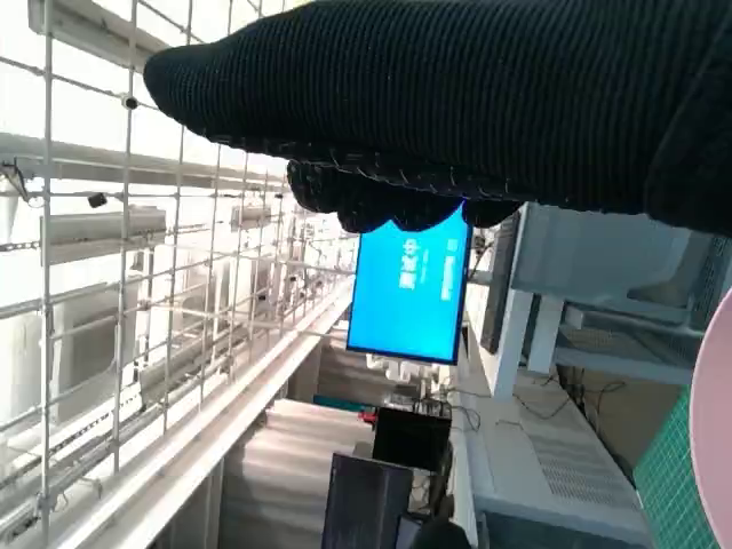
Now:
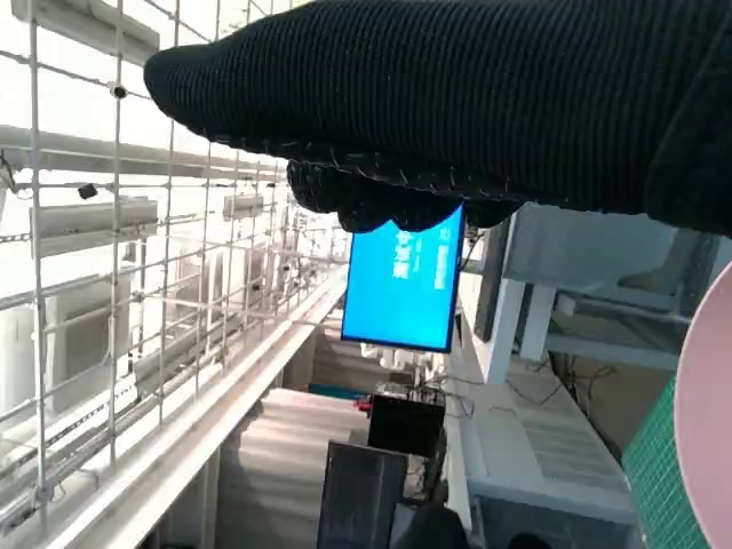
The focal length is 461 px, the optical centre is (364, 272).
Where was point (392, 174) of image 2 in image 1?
on the gripper
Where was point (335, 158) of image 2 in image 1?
on the gripper
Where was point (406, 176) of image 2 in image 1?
on the gripper
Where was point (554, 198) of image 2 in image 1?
on the gripper
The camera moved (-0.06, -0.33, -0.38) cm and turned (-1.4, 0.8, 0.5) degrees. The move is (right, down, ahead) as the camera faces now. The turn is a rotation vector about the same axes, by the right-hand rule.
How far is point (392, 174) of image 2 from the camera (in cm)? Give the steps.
Match in image 1: it moves with the camera, so can't triangulate
Depth by eye ~ 7.2 cm
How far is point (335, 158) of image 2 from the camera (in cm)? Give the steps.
Match in image 1: it moves with the camera, so can't triangulate
Depth by eye ~ 7.3 cm
